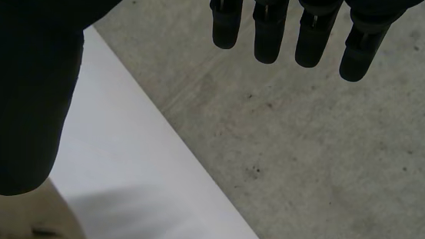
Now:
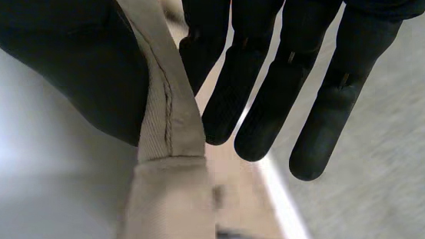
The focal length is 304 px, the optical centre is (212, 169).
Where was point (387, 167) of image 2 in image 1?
[321, 146]
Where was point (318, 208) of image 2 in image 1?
[263, 206]
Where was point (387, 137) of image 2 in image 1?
[314, 116]
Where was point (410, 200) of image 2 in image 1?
[351, 174]
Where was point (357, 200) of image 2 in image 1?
[300, 188]
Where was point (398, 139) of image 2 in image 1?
[324, 115]
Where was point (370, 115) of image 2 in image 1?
[291, 97]
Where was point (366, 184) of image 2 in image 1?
[305, 169]
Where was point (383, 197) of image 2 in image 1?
[325, 178]
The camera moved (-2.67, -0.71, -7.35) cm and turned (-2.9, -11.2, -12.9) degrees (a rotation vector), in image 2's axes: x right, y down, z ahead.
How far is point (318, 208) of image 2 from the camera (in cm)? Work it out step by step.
Same point in image 1: (263, 206)
Lens distortion: small
Corrected for the turn = (263, 206) rotated by (2.9, 11.2, 12.9) degrees = (317, 210)
Disparity in y = 210 - 208 = 2 px, too small to triangulate
Estimated depth ≈ 60.4 cm
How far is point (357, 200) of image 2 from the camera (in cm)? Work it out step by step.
Same point in image 1: (300, 188)
Lens distortion: small
Corrected for the turn = (300, 188) rotated by (2.9, 11.2, 12.9) degrees = (363, 201)
Disparity in x = 363 - 357 = 6 px, too small to triangulate
Estimated depth ≈ 56.8 cm
